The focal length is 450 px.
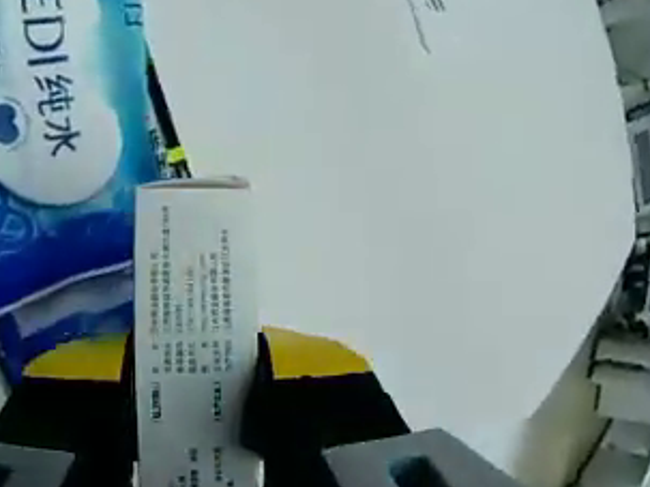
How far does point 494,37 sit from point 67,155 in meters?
0.404

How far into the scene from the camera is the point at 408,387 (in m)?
0.350

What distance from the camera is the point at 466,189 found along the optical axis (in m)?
0.369

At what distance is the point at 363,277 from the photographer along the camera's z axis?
0.999 feet

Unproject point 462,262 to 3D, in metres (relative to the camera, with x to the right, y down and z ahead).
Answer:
(0.117, 0.020, 0.373)

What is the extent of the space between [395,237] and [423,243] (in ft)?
0.105

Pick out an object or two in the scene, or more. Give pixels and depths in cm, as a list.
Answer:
- blue wipes pack [22,91]: 13.9 cm
- white printed carton [194,380]: 9.3 cm

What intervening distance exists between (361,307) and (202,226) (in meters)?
0.221

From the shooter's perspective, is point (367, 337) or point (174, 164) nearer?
point (174, 164)

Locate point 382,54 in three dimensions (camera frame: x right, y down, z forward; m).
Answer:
(0.046, -0.130, 0.303)

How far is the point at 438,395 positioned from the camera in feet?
1.241

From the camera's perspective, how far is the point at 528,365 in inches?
19.21

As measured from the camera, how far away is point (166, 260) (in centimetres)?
9.4

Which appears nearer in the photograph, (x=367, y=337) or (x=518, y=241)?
(x=367, y=337)

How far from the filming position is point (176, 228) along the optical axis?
0.095m

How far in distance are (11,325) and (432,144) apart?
0.300 metres

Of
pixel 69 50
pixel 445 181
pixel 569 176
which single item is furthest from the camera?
pixel 569 176

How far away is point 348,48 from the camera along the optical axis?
0.929 ft
